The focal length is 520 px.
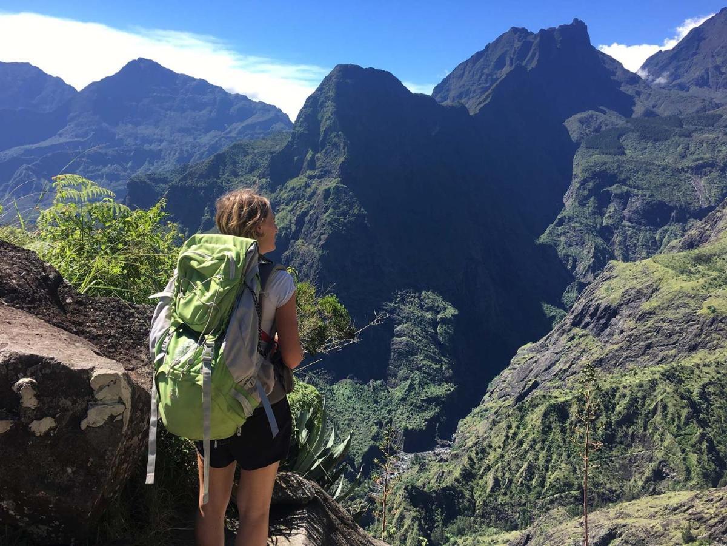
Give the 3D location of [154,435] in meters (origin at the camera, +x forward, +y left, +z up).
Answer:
(2.33, 0.93, -0.72)

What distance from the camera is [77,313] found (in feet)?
11.0

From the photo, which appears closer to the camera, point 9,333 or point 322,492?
point 9,333

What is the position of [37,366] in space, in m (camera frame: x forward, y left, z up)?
(2.31, 1.44, -0.41)

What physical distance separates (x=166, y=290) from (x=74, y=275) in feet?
6.15

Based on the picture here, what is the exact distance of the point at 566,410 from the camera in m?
79.9

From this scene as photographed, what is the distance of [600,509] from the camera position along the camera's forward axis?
203ft

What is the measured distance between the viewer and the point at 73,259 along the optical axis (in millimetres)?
4211

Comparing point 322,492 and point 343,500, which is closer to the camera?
point 322,492

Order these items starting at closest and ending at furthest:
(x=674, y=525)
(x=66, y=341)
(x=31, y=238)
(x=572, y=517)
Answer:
1. (x=66, y=341)
2. (x=31, y=238)
3. (x=674, y=525)
4. (x=572, y=517)

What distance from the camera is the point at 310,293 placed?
978 centimetres

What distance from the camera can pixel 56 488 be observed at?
2342mm

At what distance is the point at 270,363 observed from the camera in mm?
2408

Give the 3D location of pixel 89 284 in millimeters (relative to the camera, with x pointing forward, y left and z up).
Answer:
(3963, 2077, -85)

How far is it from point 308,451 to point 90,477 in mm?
2756

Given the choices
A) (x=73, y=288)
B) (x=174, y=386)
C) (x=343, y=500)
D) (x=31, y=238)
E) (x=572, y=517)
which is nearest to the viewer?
(x=174, y=386)

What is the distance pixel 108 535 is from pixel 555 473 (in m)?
81.1

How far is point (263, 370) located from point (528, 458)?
8410 centimetres

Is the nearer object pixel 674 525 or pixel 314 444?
pixel 314 444

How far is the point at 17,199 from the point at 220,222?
2.74 meters

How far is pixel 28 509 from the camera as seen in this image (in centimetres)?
234

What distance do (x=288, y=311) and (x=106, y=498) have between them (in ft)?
4.20

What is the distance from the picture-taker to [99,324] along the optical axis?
3.44 m
